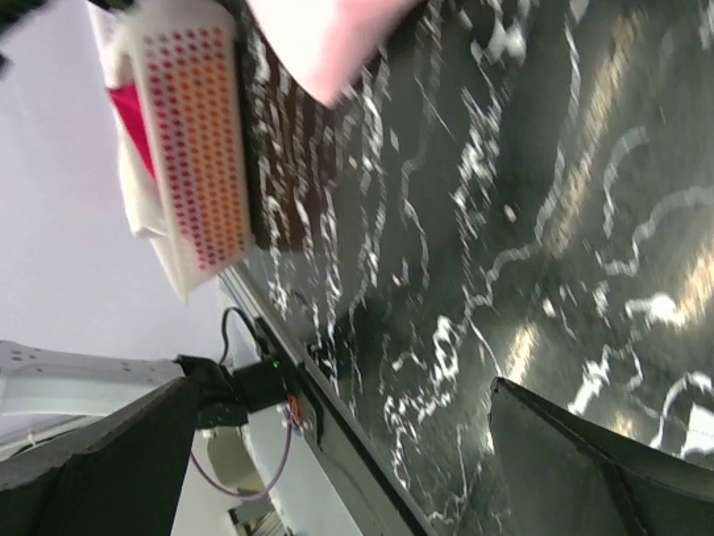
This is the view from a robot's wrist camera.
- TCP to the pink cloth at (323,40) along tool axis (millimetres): 222
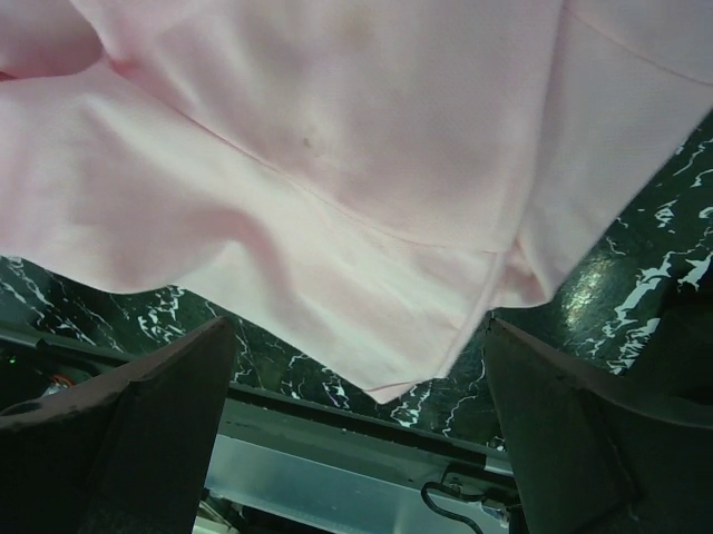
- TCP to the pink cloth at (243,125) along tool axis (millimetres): 76
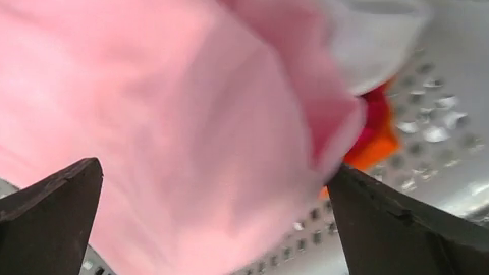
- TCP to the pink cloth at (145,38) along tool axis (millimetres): 47
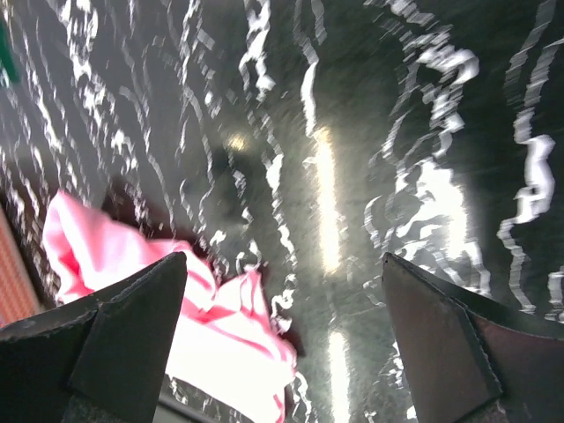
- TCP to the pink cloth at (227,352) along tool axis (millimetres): 44
